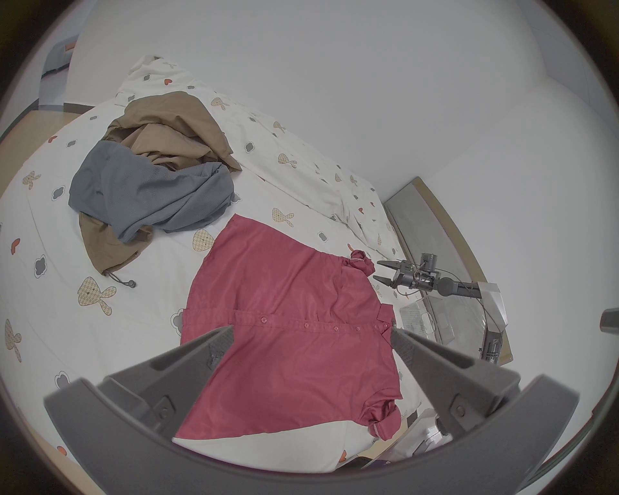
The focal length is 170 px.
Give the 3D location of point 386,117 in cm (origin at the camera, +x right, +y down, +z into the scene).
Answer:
(48.2, -82.2, 82.4)

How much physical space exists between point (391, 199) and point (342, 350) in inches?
56.94

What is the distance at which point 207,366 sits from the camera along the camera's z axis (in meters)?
0.062

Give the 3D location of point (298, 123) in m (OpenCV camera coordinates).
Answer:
(-0.064, -0.732, 0.837)

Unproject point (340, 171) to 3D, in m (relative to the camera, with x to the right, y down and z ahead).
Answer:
(0.192, -0.472, 0.963)

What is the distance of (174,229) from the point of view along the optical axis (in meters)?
0.278

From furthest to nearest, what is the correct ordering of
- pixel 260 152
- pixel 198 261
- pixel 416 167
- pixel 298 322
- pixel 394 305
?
pixel 416 167 > pixel 394 305 > pixel 260 152 > pixel 298 322 > pixel 198 261

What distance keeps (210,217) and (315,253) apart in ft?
1.024

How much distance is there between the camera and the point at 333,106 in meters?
0.770

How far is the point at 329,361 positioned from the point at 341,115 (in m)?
1.166

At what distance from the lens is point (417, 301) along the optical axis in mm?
626

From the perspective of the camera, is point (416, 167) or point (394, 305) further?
point (416, 167)

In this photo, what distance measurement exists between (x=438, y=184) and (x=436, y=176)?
0.097 metres

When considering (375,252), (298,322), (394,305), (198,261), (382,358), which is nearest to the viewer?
(198,261)

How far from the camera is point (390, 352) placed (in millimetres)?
489

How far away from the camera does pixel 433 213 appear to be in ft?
3.482

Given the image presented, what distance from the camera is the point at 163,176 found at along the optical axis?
219mm

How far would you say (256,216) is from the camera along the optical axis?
46.8cm

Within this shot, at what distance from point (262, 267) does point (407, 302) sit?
79.6cm

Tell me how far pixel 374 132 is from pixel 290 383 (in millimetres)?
1292

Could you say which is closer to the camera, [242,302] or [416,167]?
[242,302]

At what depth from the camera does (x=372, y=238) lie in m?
0.778

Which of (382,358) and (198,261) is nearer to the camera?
(198,261)
